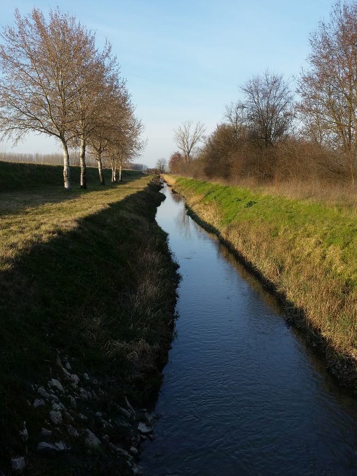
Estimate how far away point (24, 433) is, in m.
4.488
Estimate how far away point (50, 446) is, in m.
4.566
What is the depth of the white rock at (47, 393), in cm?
536.7
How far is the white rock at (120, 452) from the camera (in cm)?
562.9
